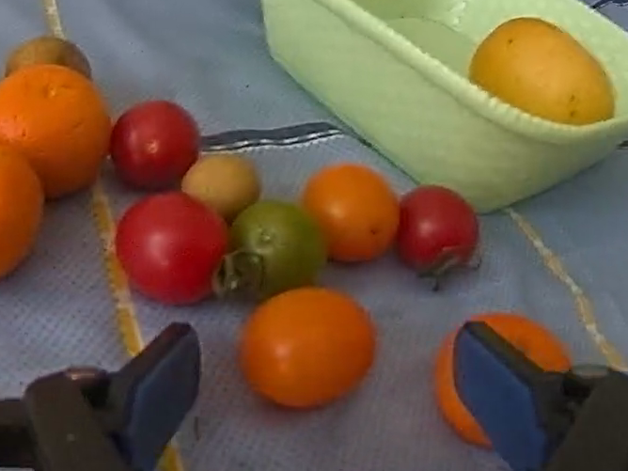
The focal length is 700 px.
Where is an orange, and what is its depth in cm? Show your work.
Position in the image: (309, 345)
Edge pixels: (238, 348), (377, 348)
Apparent size = 377 - 238 = 139 px
Actual size ≈ 3.3 cm
Distance from the camera = focal length · actual size / apparent size = 700 · 3.3 / 139 = 16.6 cm
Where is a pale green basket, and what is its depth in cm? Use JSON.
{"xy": [416, 94], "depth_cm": 23.4}
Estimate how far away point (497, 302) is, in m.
0.220
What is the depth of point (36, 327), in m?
0.160
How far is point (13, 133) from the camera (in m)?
0.177
